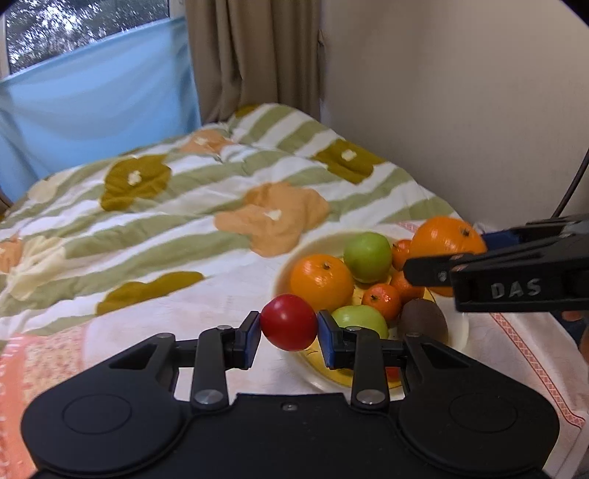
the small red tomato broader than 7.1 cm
No.

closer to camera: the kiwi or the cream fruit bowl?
kiwi

